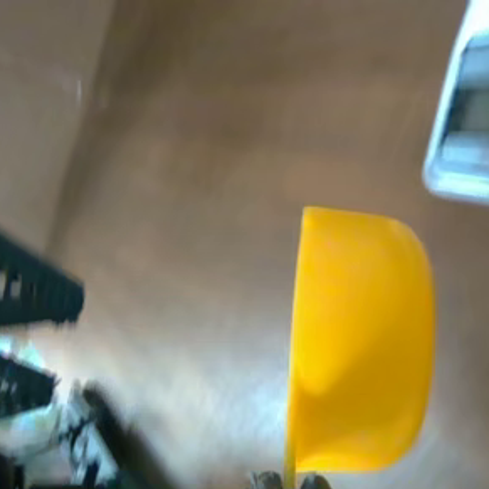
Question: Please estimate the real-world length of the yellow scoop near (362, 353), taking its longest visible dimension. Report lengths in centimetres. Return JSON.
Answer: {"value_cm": 4.9}

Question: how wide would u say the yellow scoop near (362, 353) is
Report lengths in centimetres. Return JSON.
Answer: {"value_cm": 2.6}

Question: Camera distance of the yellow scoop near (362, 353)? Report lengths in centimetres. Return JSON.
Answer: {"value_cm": 9.8}

